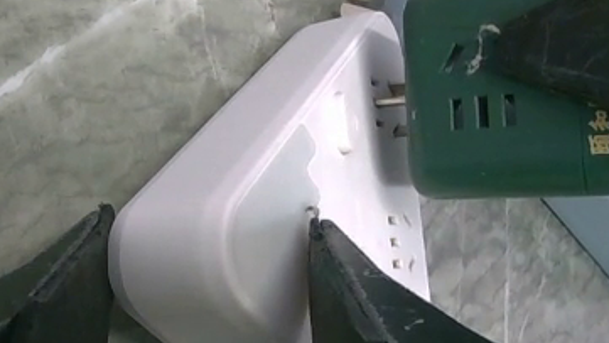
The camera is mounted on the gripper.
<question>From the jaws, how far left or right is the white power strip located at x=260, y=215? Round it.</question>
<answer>Right 0.01 m</answer>
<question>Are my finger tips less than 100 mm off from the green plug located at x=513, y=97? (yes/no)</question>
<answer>Yes</answer>
